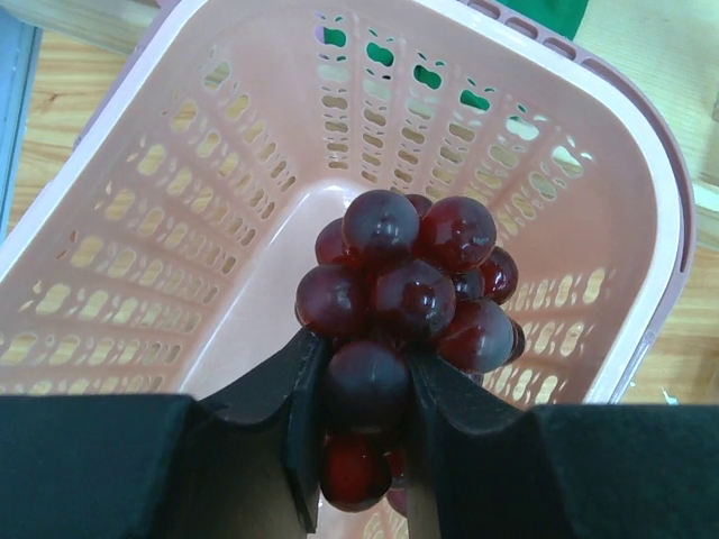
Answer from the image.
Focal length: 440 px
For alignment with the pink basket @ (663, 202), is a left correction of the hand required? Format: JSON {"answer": false}
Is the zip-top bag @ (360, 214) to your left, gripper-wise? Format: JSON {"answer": null}
